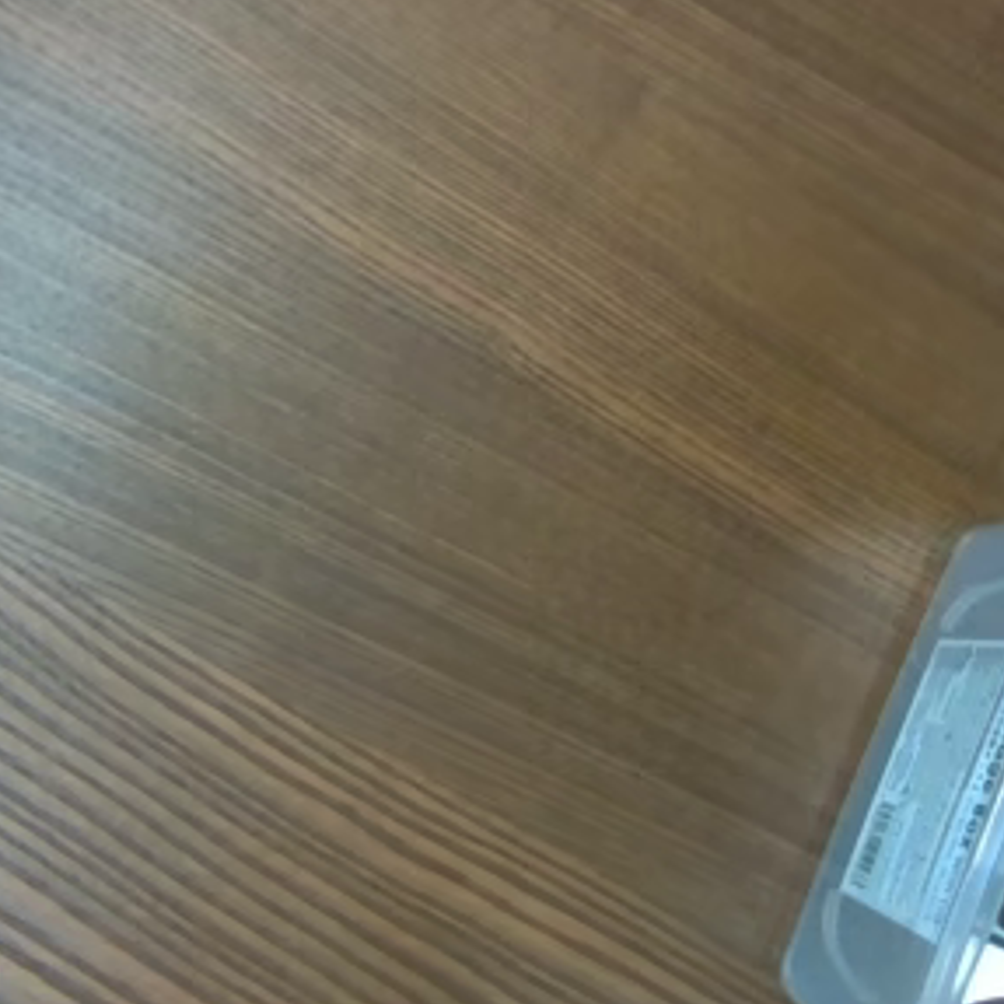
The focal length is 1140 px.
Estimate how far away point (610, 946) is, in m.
0.342
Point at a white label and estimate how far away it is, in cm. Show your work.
Position in the image: (974, 690)
Opposite edges: (886, 914), (997, 642)
Apparent size = √((997 − 886)² + (914 − 642)²) = 294 px
True size ≈ 7.9 cm
Depth = focal length × true size / apparent size = 1140 × 7.9 / 294 = 30.6 cm
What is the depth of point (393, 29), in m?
0.342
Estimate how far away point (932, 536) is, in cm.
36.6
